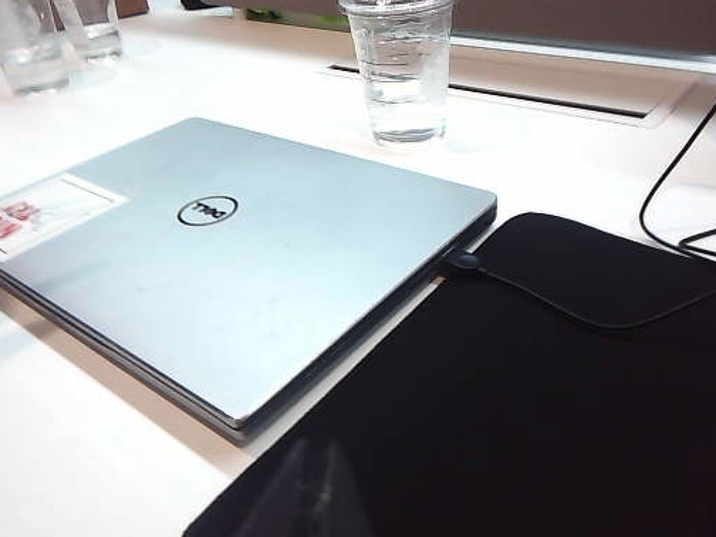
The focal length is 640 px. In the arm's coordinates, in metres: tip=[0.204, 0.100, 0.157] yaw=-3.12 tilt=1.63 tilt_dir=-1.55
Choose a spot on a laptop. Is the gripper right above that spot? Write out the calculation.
Laptop: at (218, 249)
Where the gripper would land: below the image
Offset right in the image ≈ -0.102 m
Offset up in the image ≈ 0.269 m
Image right, in the arm's axes = (cos(yaw), sin(yaw)) = (cos(-3.12), sin(-3.12)) = (-1.000, -0.022)
Image up, in the arm's axes = (-sin(yaw), cos(yaw)) = (0.022, -1.000)
Move = offset right · image right + offset up · image up = -0.102 · (-1.000, -0.022) + 0.269 · (0.022, -1.000) = (0.108, -0.267) m
New position = tip + move = (0.204, 0.100) + (0.108, -0.267) = (0.312, -0.167) m
Length of the move = √(0.108² + (-0.267)²) = 0.288 m
Lined up (within 0.02 m)? 0.288 ≥ 0.02, so no
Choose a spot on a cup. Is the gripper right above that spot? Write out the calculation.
Cup: at (401, 56)
Where the gripper would land: below the image
Offset right in the image ≈ 0.014 m
Offset up in the image ≈ 0.433 m
Image right, in the arm's axes = (cos(yaw), sin(yaw)) = (cos(-3.12), sin(-3.12)) = (-1.000, -0.022)
Image up, in the arm's axes = (-sin(yaw), cos(yaw)) = (0.022, -1.000)
Move = offset right · image right + offset up · image up = 0.014 · (-1.000, -0.022) + 0.433 · (0.022, -1.000) = (-0.004, -0.433) m
New position = tip + move = (0.204, 0.100) + (-0.004, -0.433) = (0.200, -0.333) m
Length of the move = √((-0.004)² + (-0.433)²) = 0.433 m
Lined up (within 0.02 m)? 0.433 ≥ 0.02, so no
